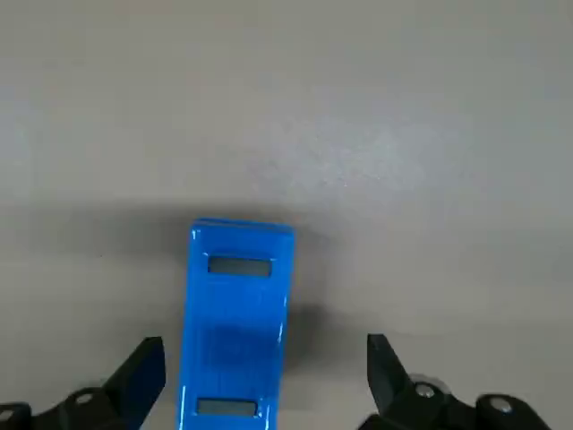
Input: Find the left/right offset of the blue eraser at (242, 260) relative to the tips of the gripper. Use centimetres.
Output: Best guess: 1.4 centimetres left.
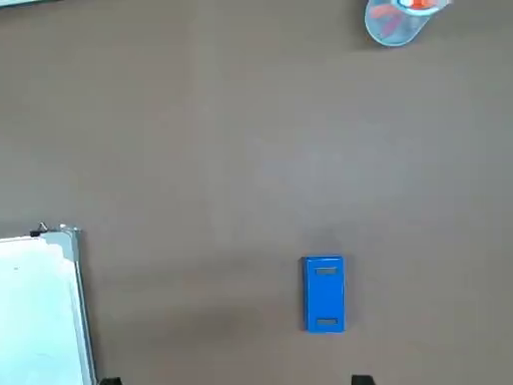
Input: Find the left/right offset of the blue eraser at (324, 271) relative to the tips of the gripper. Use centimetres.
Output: Best guess: 9.3 centimetres right.
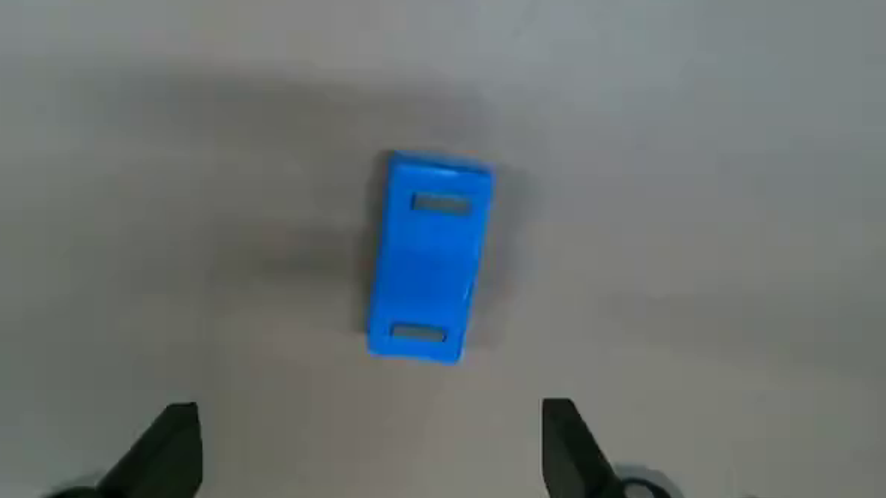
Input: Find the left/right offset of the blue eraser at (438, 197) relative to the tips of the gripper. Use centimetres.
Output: Best guess: 2.3 centimetres right.
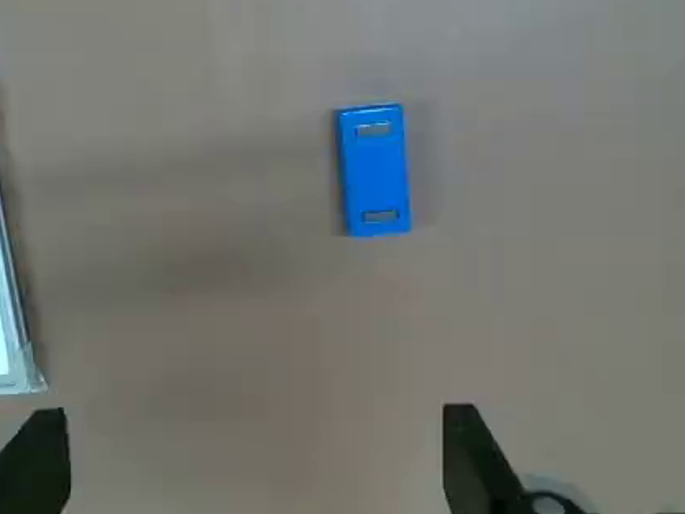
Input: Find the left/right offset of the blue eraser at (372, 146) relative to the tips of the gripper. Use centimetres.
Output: Best guess: 6.9 centimetres right.
